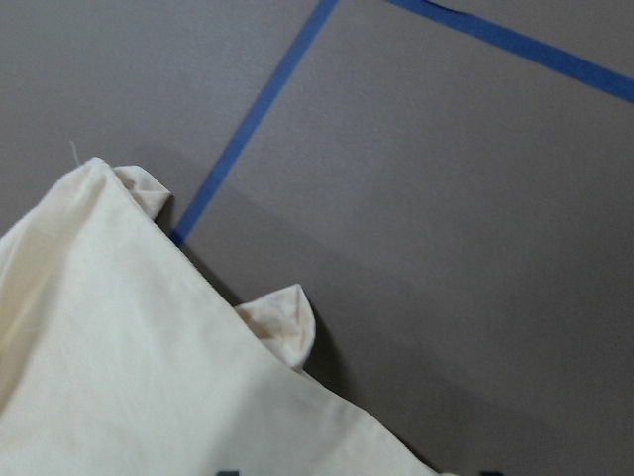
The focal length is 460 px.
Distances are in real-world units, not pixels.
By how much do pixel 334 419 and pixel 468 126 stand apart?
145mm

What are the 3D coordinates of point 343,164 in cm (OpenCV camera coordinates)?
(1.3, -3.6, 23.1)

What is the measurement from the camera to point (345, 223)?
0.225 meters

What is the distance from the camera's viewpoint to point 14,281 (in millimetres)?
259

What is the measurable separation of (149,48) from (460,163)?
203 mm

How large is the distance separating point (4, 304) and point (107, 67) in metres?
0.157

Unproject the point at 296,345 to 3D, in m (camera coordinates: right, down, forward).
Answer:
(-0.010, 0.051, 0.216)

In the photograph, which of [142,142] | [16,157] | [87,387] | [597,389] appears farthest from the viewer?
[16,157]

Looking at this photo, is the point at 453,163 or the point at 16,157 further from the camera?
the point at 16,157

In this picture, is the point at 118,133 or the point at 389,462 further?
the point at 118,133

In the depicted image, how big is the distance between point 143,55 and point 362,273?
0.641 feet

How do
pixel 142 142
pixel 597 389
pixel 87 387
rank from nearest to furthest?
1. pixel 597 389
2. pixel 87 387
3. pixel 142 142

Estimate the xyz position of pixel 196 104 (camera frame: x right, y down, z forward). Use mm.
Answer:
(-70, -76, 266)

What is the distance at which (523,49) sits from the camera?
211 millimetres

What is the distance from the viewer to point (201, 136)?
0.261 metres

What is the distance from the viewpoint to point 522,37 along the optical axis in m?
0.212

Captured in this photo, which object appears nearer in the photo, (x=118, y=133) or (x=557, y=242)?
(x=557, y=242)

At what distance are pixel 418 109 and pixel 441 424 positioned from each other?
0.145 meters

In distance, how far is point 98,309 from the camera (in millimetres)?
241

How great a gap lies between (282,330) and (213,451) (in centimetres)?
6.1

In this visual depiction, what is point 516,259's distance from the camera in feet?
0.649

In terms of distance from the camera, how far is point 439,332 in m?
0.203

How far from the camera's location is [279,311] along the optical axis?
8.76 inches
